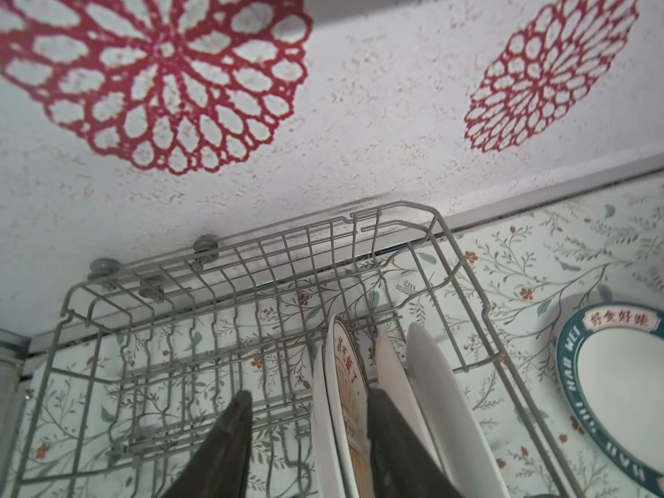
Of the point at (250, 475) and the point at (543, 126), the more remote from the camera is the point at (543, 126).
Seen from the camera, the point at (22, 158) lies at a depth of 20.9cm.
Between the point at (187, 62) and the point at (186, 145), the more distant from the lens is the point at (186, 145).
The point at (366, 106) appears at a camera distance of 27.6cm.
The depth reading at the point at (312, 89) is 24.6cm.
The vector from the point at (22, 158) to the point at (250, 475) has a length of 29.9cm.
